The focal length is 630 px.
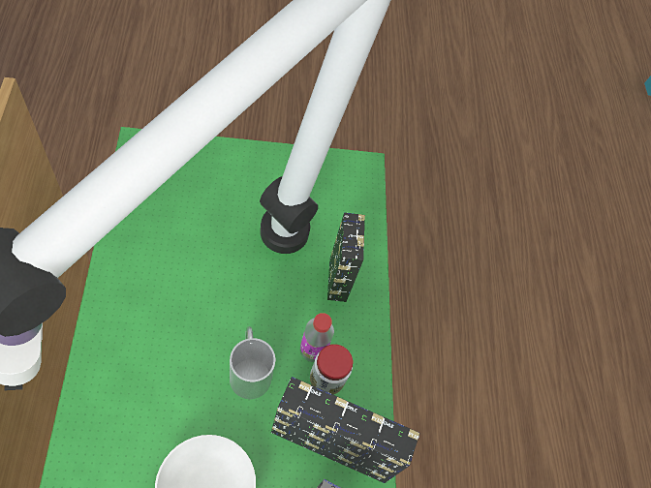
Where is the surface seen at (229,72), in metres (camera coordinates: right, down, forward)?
(-0.107, -0.190, 0.698)

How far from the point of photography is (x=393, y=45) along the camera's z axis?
282.4 centimetres

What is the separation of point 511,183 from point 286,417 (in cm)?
184.2

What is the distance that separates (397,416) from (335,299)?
93.8 centimetres

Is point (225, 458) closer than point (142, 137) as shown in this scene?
No

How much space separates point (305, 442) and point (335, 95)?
55.9 centimetres

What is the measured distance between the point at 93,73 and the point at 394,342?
5.194 feet

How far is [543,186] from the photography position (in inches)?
100.31

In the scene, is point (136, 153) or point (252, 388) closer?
point (136, 153)

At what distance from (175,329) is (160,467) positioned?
248 mm

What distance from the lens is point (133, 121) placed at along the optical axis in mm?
2423

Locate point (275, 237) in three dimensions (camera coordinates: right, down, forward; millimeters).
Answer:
(-97, -12, 1223)

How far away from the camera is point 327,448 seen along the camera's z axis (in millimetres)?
1017

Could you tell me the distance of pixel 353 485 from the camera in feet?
3.46

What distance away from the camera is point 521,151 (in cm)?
262.2

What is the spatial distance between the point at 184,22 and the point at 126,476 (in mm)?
2173

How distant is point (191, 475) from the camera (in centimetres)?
102.3

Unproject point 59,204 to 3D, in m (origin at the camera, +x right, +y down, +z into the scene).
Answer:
(-0.270, -0.040, 0.643)

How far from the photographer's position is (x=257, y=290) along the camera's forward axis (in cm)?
120.1

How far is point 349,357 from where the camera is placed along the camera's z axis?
1057 mm

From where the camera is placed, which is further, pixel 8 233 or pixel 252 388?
pixel 252 388
